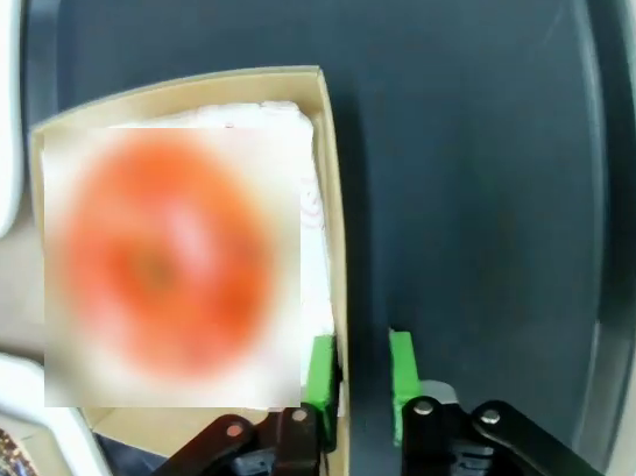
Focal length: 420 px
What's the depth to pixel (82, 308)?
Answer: 14.4 cm
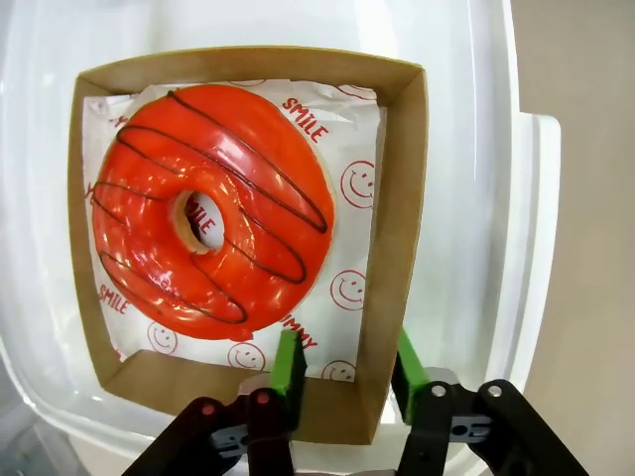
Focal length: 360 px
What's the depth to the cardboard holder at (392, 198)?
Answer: 11.6 cm
